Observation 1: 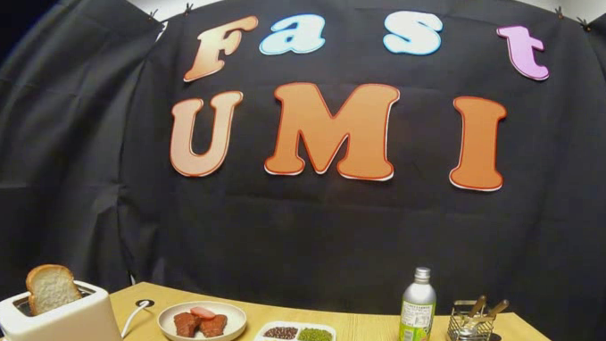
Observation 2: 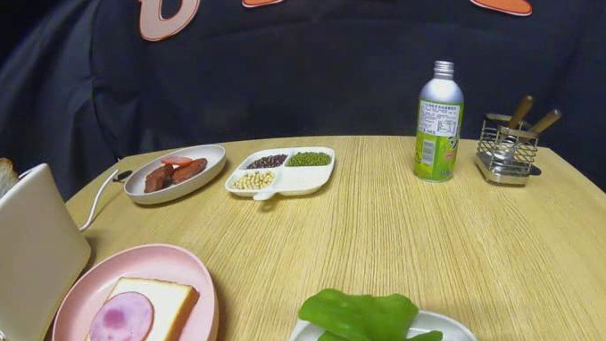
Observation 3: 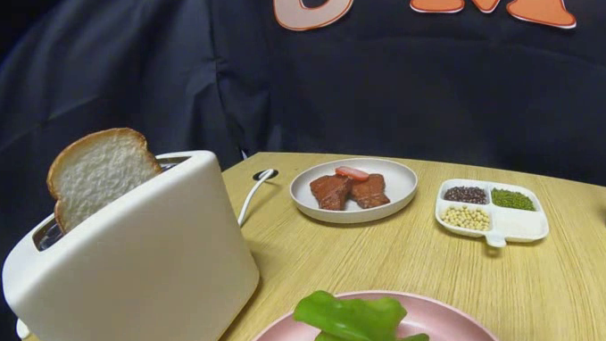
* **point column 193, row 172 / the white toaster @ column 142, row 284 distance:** 4 in
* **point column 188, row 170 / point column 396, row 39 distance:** 25 in
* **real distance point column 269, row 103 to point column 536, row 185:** 33 in
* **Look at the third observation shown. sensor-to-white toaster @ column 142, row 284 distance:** 6 in
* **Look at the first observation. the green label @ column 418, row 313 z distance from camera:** 17 in
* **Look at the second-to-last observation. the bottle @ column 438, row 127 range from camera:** 15 in
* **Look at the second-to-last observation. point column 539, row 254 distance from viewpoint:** 9 in
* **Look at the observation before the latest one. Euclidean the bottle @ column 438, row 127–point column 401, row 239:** 8 in
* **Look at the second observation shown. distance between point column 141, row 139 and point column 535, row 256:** 47 in
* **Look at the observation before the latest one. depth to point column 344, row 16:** 24 in
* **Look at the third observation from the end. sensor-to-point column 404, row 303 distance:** 18 in
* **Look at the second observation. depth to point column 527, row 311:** 7 in
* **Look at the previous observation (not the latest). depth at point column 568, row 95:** 19 in
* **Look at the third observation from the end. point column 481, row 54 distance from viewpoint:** 29 in
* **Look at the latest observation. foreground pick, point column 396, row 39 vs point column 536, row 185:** Point column 536, row 185
